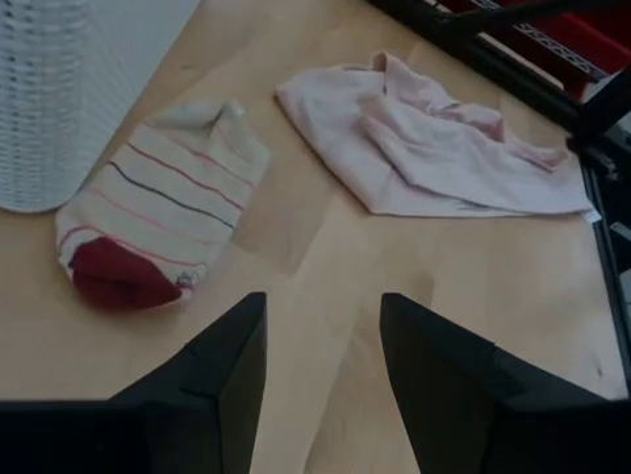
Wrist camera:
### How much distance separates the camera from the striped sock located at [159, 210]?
0.219 metres

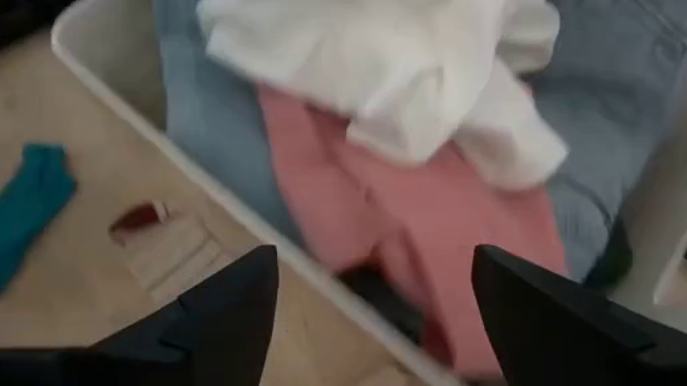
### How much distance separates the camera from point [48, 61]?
0.520 metres

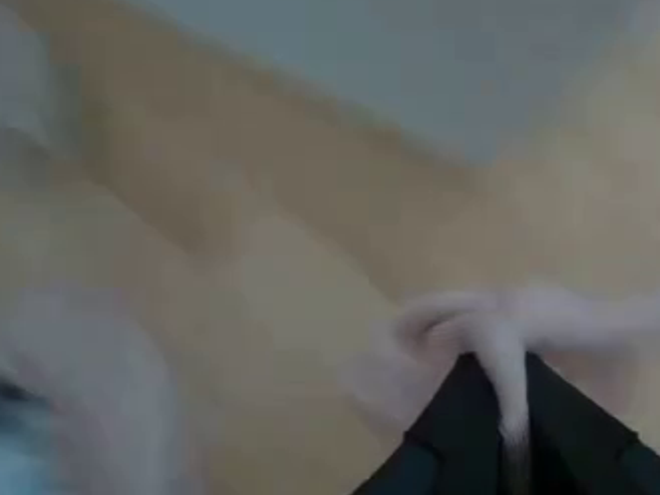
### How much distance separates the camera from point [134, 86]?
0.322 metres

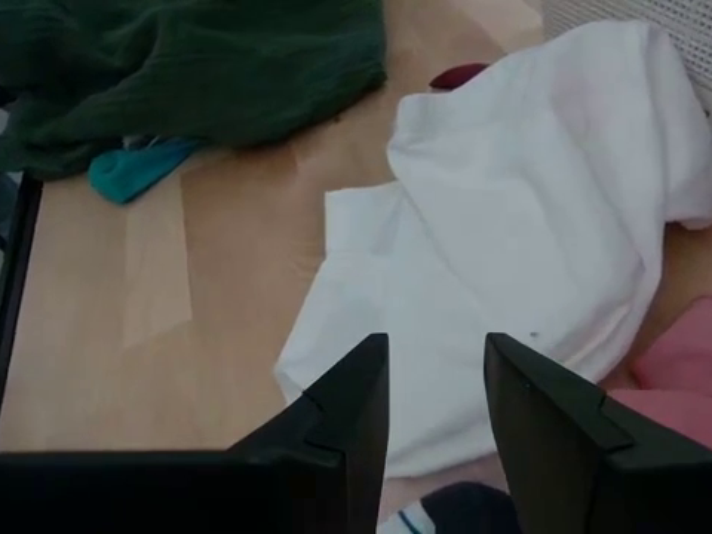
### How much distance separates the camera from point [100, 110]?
0.361 metres

